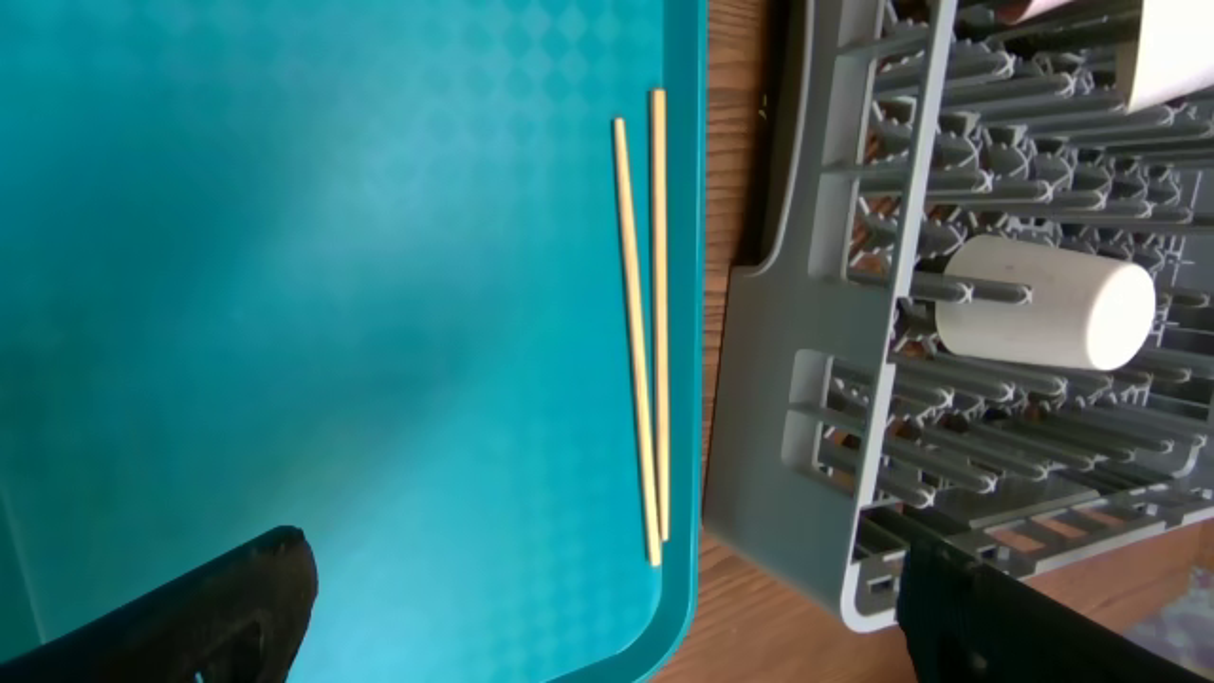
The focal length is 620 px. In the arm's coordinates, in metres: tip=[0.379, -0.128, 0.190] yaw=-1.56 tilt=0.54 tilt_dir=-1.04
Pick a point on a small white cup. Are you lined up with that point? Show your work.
Small white cup: at (1082, 329)
Spot straight below the gripper: (397, 339)
Gap right in the picture ≈ 0.317 m
Gap up in the picture ≈ 0.001 m
Picture right, in the arm's axes = (cos(yaw), sin(yaw)) = (cos(-1.56), sin(-1.56)) = (0.011, -1.000)
Picture up, in the arm's axes = (-sin(yaw), cos(yaw)) = (1.000, 0.011)
Move = gap right · picture right + gap up · picture up = 0.317 · (0.011, -1.000) + 0.001 · (1.000, 0.011) = (0.004, -0.317) m
New position = tip + move = (0.379, -0.128) + (0.004, -0.317) = (0.383, -0.445) m
Distance to move = √(0.004² + (-0.317)²) = 0.317 m
Lined up (within 0.02 m)? 0.317 ≥ 0.02, so no
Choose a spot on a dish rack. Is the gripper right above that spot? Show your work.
Dish rack: at (958, 133)
Spot straight below the gripper: (397, 339)
Gap right in the picture ≈ 0.334 m
Gap up in the picture ≈ 0.107 m
Picture right, in the arm's axes = (cos(yaw), sin(yaw)) = (cos(-1.56), sin(-1.56)) = (0.011, -1.000)
Picture up, in the arm's axes = (-sin(yaw), cos(yaw)) = (1.000, 0.011)
Move = gap right · picture right + gap up · picture up = 0.334 · (0.011, -1.000) + 0.107 · (1.000, 0.011) = (0.111, -0.333) m
New position = tip + move = (0.379, -0.128) + (0.111, -0.333) = (0.490, -0.461) m
Distance to move = √(0.111² + (-0.333)²) = 0.351 m
Lined up (within 0.02 m)? 0.351 ≥ 0.02, so no
